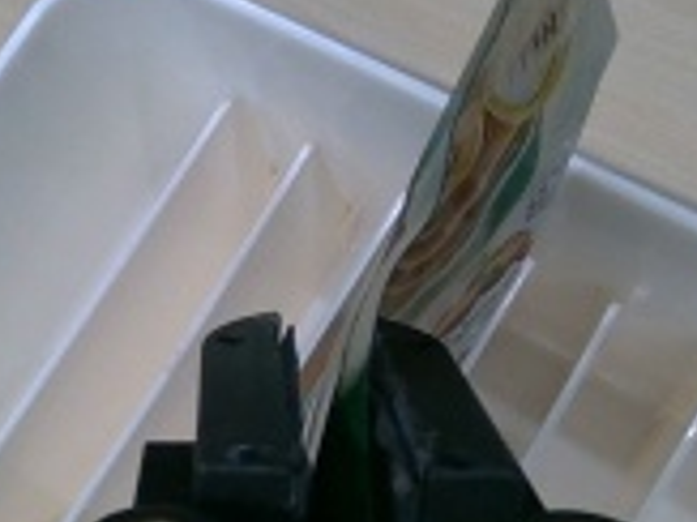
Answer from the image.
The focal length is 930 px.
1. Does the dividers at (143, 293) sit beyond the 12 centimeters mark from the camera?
yes
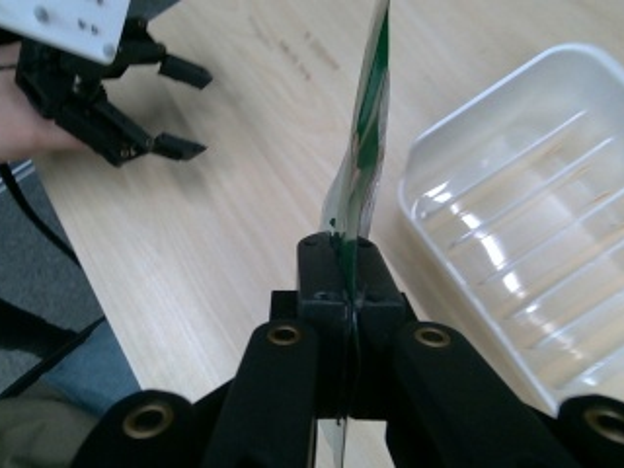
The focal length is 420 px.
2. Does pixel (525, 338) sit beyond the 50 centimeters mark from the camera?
no
